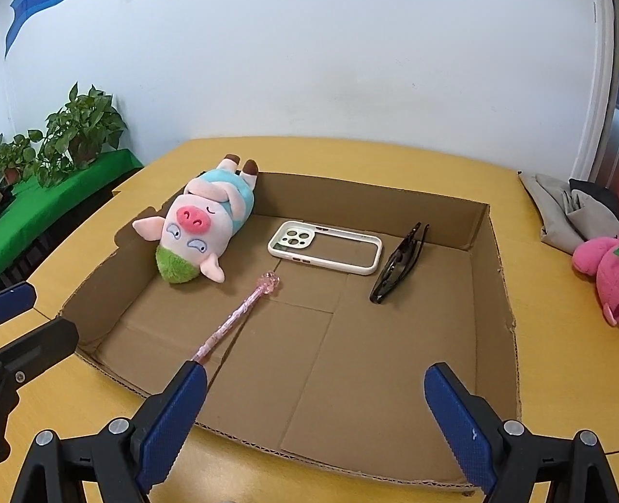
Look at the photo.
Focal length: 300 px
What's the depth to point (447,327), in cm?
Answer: It's 30.9 centimeters away.
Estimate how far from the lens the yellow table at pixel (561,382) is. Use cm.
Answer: Maybe 23.2 centimeters.
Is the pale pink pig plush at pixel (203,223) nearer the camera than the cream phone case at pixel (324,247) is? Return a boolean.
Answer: true
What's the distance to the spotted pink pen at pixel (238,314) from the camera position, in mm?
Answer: Around 328 millimeters.
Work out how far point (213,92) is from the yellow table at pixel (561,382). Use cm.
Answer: Straight line: 112.3 centimeters.
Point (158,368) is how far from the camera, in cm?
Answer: Approximately 28.0 centimeters.
